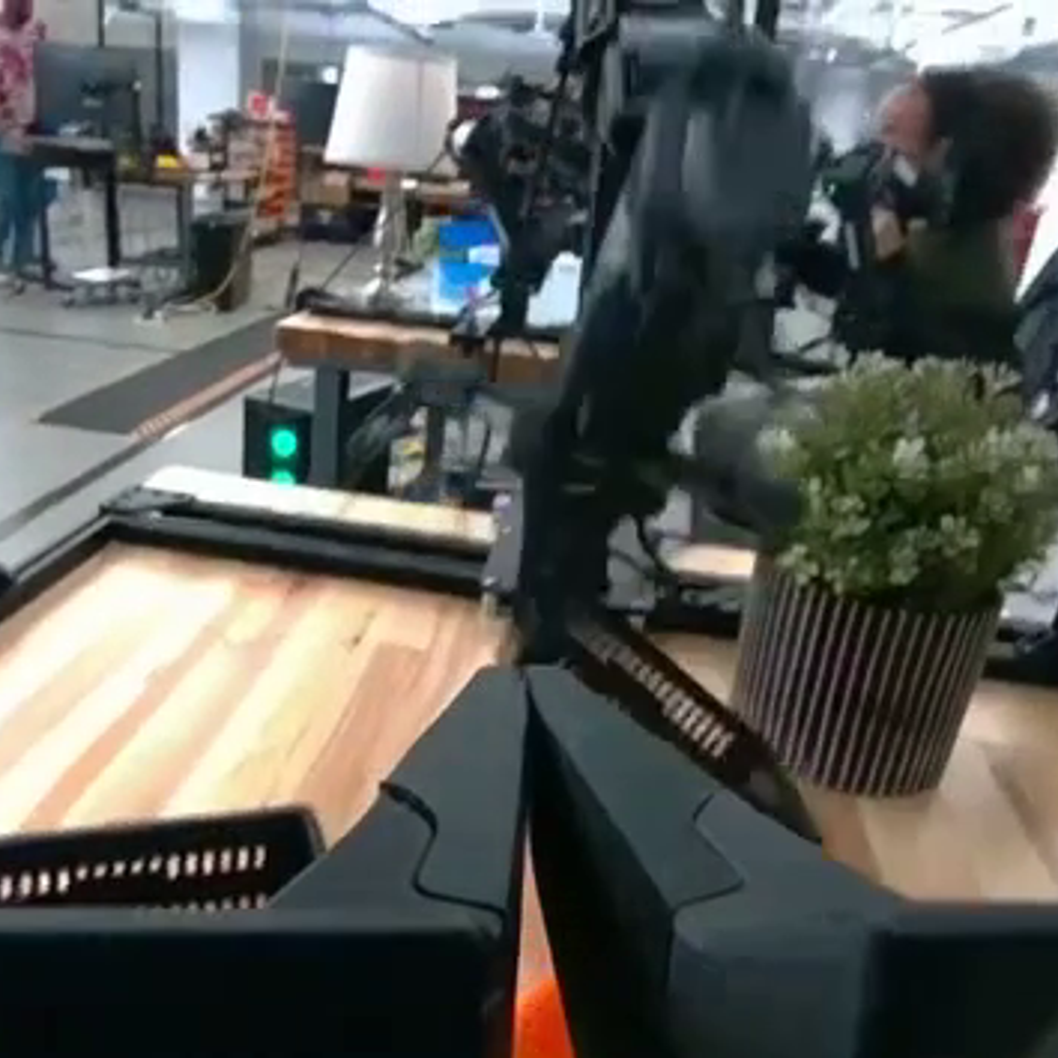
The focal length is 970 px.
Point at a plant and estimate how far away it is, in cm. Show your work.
Pixel: (927, 473)
Edges: (910, 607), (922, 362)
Apparent size = sqrt((922 - 910)**2 + (607 - 362)**2) = 245 px
True size ~ 12.7 cm
Distance from the camera = focal length * true size / apparent size = 970 * 12.7 / 245 = 50.3 cm
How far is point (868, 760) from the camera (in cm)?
53.6
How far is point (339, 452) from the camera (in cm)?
196.3
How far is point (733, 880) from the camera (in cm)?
6.0
